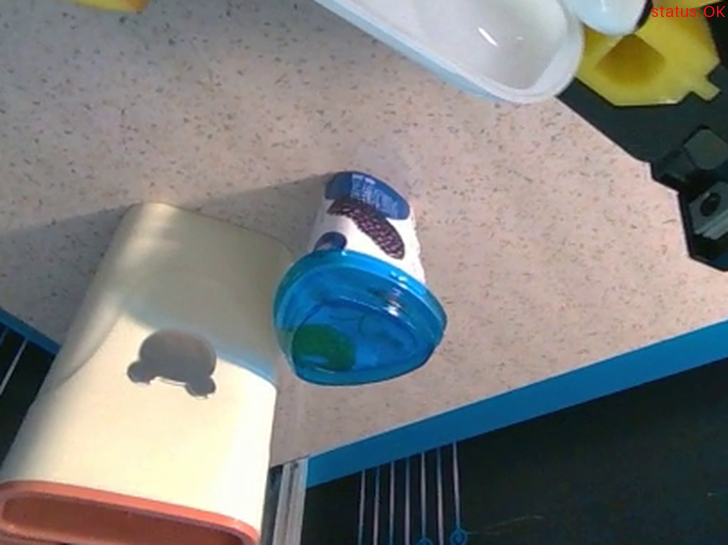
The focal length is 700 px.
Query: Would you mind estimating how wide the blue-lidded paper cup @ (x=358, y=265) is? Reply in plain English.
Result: Maybe 0.092 m.
